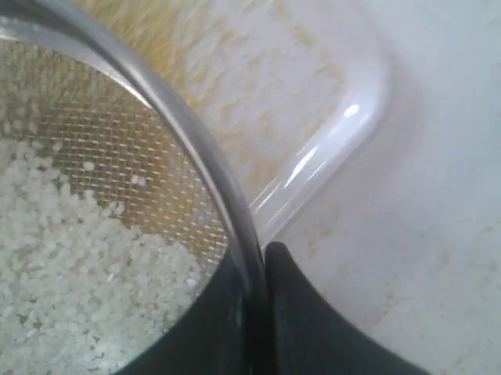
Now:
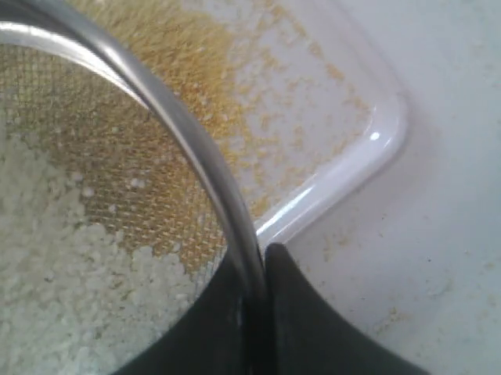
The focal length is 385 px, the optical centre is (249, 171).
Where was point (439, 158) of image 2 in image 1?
[429, 124]
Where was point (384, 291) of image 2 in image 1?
[379, 274]
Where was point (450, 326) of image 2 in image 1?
[452, 302]
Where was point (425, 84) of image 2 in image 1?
[407, 41]
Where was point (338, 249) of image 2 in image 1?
[325, 236]
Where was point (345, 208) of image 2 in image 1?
[328, 192]
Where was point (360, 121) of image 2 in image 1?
[336, 92]
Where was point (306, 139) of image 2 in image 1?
[276, 120]
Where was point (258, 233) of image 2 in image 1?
hidden
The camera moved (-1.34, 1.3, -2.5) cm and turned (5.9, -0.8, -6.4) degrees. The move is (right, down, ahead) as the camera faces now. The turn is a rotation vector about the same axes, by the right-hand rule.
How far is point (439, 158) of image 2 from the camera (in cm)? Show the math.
Match in image 1: (429, 124)
Lens distortion: small
Corrected for the turn = (429, 124) rotated by (-5.9, 0.8, 6.4) degrees = (437, 184)
Shift in y = 184 - 158 = 26 px
Pixels from centre = 184 - 171 = 13 px
Depth = (focal length · move down - pixels from centre · move ahead) / shift = (385 · 1.3 - 13 · (-2.5)) / 26 = (500.5 - (-32.5)) / 26 = 533 / 26 = 20.5 cm
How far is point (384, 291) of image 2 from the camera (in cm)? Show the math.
Match in image 1: (379, 274)
Lens distortion: small
Corrected for the turn = (379, 274) rotated by (-5.9, 0.8, 6.4) degrees = (375, 333)
Shift in y = 333 - 291 = 42 px
Pixels from centre = 333 - 171 = 162 px
Depth = (focal length · move down - pixels from centre · move ahead) / shift = (385 · 1.3 - 162 · (-2.5)) / 42 = (500.5 - (-405)) / 42 = 905.5 / 42 = 21.6 cm
